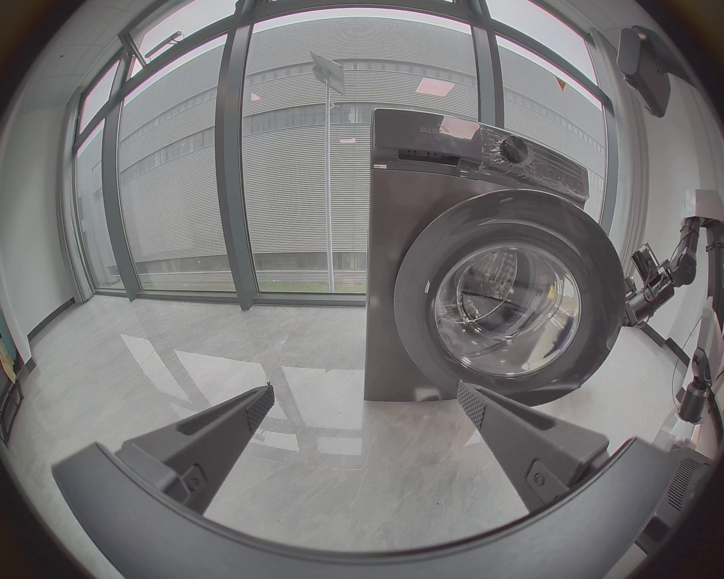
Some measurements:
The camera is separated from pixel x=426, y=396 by 61.9 cm.
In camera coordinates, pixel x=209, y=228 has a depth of 108.5 cm.
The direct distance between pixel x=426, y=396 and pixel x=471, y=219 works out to 58.2 cm.
